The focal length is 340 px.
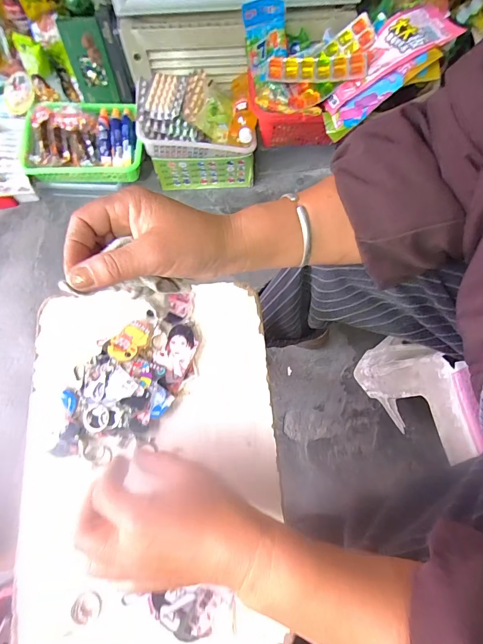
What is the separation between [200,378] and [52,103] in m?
0.837

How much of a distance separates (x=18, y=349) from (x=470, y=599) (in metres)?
0.913

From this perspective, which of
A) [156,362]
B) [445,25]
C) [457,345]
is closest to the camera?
[156,362]

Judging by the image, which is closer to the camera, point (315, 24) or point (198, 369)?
point (198, 369)

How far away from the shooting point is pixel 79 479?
1.029 feet

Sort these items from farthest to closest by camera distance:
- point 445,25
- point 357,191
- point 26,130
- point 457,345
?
point 26,130 → point 445,25 → point 457,345 → point 357,191

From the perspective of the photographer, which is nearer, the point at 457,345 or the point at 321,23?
the point at 457,345

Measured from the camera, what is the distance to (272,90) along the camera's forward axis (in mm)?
777

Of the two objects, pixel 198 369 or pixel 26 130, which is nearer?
pixel 198 369

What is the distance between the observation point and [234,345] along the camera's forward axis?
14.10 inches

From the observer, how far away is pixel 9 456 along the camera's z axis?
2.484 ft

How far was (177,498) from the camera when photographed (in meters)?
0.230

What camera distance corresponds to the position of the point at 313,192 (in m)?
0.280

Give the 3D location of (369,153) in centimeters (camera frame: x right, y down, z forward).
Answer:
(9.7, -12.7, 26.1)

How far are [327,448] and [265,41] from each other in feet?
2.898

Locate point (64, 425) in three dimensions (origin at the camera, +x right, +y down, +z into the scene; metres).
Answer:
(-0.167, 0.099, 0.328)

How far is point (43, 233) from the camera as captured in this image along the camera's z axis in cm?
89.1

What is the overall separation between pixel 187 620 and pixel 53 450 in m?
0.186

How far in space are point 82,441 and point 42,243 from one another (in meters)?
0.728

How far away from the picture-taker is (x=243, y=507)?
0.236 meters

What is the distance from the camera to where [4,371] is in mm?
809

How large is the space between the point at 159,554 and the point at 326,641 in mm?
118

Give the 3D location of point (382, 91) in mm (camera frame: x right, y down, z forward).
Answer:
(286, -466, 706)
